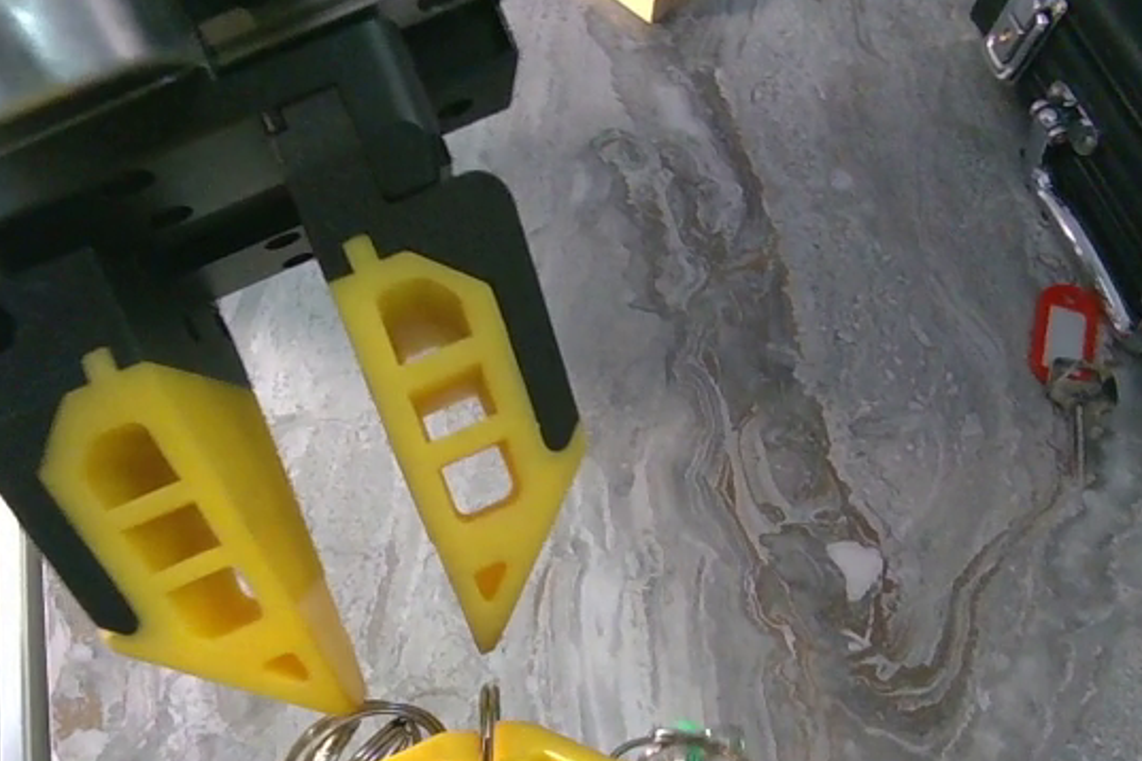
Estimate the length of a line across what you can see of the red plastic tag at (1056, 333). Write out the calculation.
Physical size ~ 2.5 cm
Edge pixels: (1033, 330), (1099, 339)
Size in the image = sqrt((1099 - 1033)**2 + (339 - 330)**2) = 67 px
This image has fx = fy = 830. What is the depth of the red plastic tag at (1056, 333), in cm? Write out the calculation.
Depth = focal length * physical size / size in the image = 830 * 2.5 / 67 = 31.0 cm
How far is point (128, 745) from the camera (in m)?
0.287
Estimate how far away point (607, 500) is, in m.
0.312
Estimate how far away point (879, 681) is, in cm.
27.8
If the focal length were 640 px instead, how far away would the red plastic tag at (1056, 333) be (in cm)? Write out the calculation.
Depth = focal length * physical size / size in the image = 640 * 2.5 / 67 = 23.9 cm
